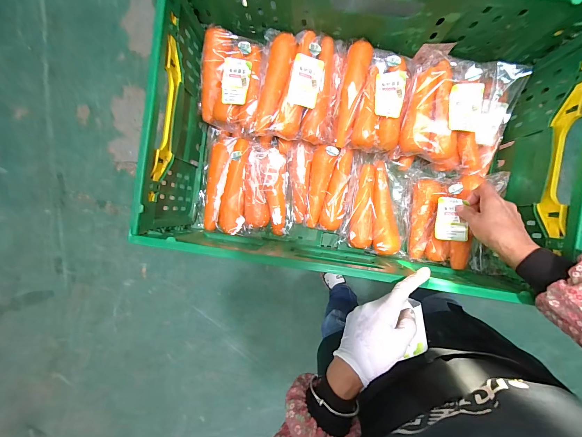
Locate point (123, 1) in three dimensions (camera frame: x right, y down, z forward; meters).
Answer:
(-0.735, -0.950, 1.178)

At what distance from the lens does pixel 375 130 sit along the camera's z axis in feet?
1.54

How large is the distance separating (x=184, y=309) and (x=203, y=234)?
875mm

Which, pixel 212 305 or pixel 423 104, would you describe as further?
pixel 212 305

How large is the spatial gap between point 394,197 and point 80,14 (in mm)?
1477

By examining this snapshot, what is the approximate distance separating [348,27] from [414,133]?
0.21 meters

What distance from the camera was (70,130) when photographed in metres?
1.15

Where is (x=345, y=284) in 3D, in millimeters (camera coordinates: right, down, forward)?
(216, 263, 1067)

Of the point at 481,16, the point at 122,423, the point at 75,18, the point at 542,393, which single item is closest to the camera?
the point at 542,393

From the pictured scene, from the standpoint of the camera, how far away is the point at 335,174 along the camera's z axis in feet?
1.71

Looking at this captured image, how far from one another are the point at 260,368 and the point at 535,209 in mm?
1184

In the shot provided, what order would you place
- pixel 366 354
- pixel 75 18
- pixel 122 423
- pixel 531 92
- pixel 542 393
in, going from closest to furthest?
1. pixel 542 393
2. pixel 366 354
3. pixel 531 92
4. pixel 75 18
5. pixel 122 423

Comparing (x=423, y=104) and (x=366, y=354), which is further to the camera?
(x=423, y=104)

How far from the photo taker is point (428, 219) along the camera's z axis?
20.30 inches

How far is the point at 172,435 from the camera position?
47.96 inches

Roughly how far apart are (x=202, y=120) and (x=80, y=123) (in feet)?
3.25

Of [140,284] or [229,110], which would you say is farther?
[140,284]

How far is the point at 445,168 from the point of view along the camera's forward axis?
51.2 cm

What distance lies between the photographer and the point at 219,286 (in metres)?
1.20

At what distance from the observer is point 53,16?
1.14m

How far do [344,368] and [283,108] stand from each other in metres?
0.40

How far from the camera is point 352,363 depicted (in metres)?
0.30

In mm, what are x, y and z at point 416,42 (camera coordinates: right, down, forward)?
(213, -299, 458)
